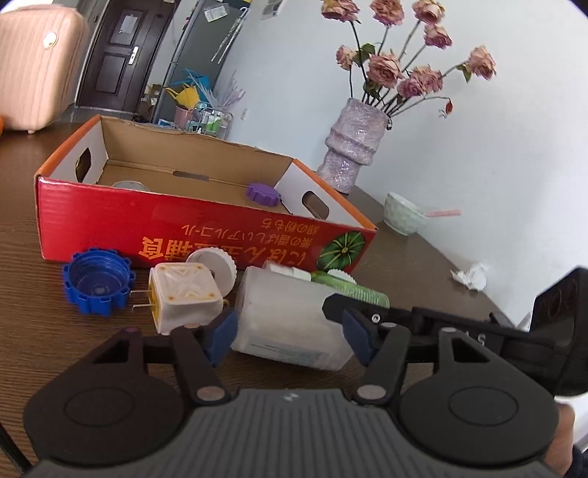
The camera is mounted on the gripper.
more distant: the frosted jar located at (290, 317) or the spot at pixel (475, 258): the spot at pixel (475, 258)
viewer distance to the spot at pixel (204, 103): 207.0cm
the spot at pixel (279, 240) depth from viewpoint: 24.2cm
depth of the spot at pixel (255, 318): 16.1cm
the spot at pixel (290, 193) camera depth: 43.9cm
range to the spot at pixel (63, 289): 14.3cm
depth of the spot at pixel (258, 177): 44.5cm
